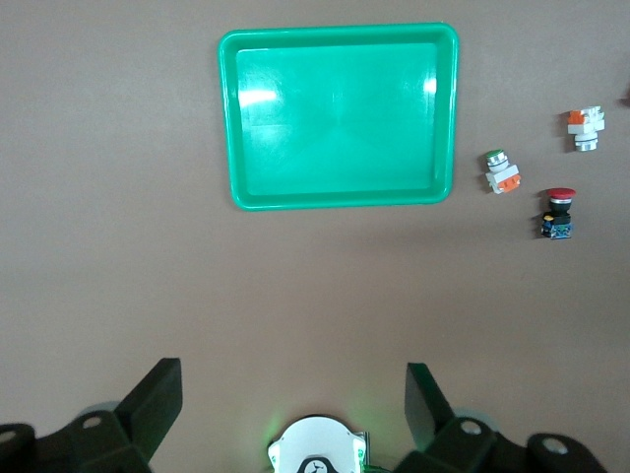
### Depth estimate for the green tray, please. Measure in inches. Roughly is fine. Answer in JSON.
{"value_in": 23}

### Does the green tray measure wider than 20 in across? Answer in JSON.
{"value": false}

